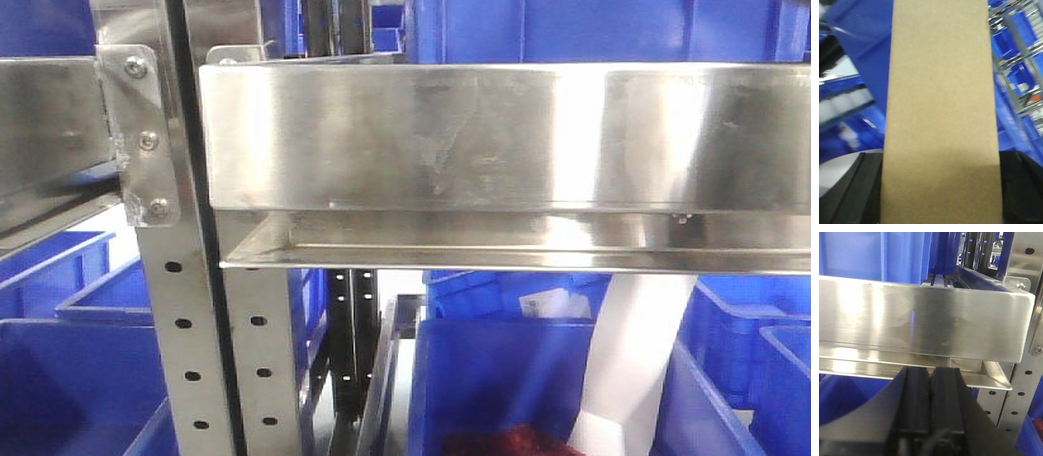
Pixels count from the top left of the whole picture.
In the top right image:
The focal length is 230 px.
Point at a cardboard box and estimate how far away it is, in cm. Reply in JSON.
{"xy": [941, 107], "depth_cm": 9.7}
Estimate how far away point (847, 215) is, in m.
0.07
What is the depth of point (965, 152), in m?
0.09
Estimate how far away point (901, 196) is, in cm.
9.0
